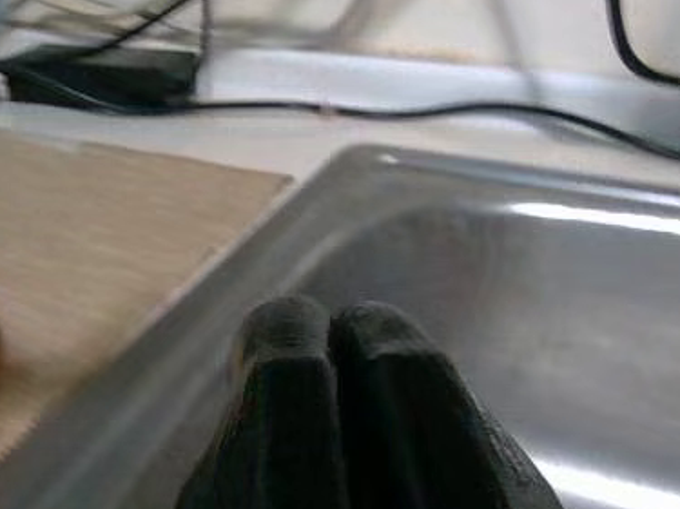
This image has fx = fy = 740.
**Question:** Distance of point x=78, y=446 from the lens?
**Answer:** The camera is 8.4 in from point x=78, y=446.

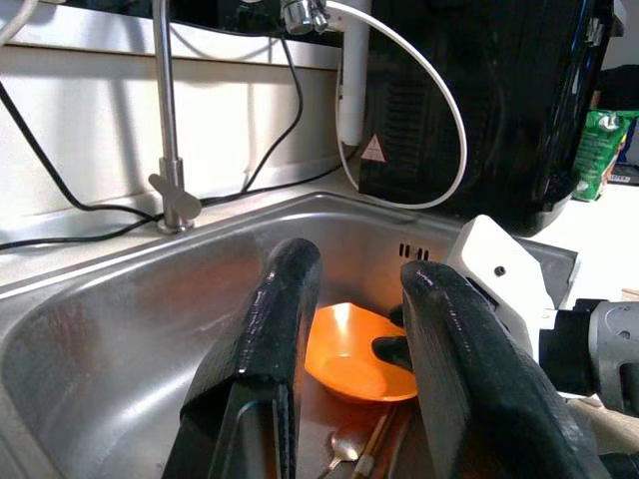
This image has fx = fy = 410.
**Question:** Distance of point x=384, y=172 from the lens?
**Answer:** The camera is 26.0 in from point x=384, y=172.

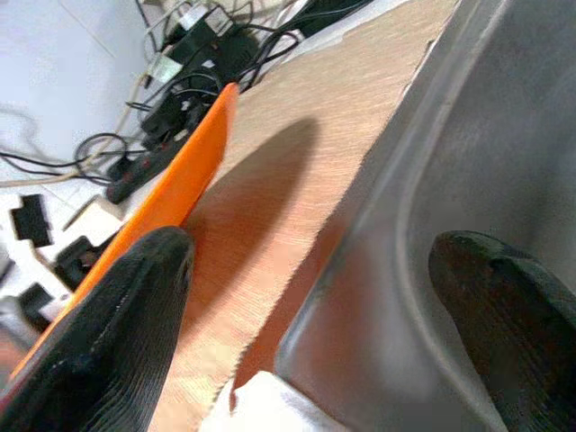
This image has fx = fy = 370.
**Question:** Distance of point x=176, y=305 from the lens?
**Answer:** The camera is 3.3 in from point x=176, y=305.

